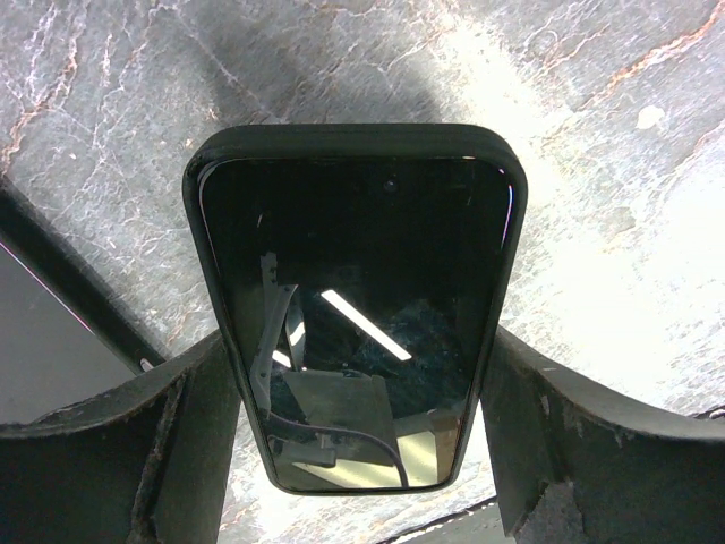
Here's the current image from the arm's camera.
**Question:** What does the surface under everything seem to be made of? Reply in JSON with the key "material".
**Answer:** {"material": "stone, or a stone-look material"}

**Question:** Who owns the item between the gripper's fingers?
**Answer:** Can't tell from the photo.

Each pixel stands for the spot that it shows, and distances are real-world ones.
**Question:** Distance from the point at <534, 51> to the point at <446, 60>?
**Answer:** Around 2.4 centimetres, point to point.

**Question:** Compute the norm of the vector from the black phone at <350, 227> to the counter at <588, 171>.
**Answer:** Roughly 8.6 centimetres.

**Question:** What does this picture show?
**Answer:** A gripper's two dark fingers are on either side of a black phone with a glossy, reflective screen, above a grey, veined stone-like surface, with part of another dark-edged flat object at the left.

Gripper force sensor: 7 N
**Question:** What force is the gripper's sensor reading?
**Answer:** The gripper force sensor reads 7 N.

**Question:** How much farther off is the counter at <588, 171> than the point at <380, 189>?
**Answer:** Estimated 4.6 centimetres.

